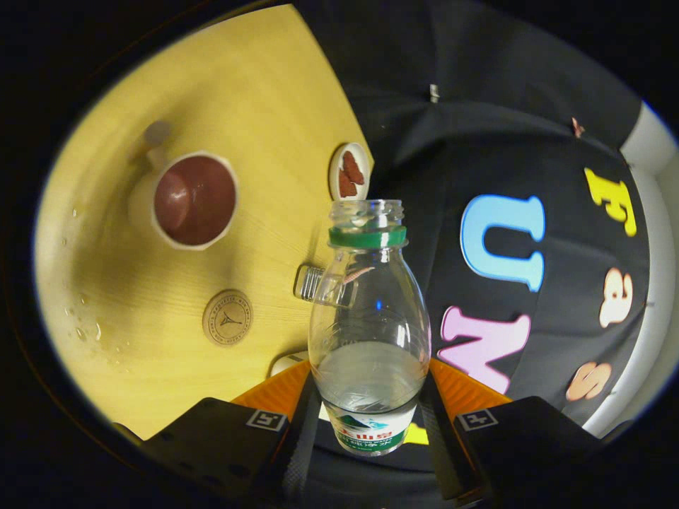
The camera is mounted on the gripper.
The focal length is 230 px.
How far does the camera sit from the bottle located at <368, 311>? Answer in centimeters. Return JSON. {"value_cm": 8.8}
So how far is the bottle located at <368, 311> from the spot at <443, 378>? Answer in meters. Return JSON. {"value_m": 0.065}
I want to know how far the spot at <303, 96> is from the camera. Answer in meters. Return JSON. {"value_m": 0.371}
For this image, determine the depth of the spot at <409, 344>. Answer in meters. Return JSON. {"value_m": 0.087}
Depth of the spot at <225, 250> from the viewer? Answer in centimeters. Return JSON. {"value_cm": 31.1}
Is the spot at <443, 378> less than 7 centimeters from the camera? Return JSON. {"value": false}
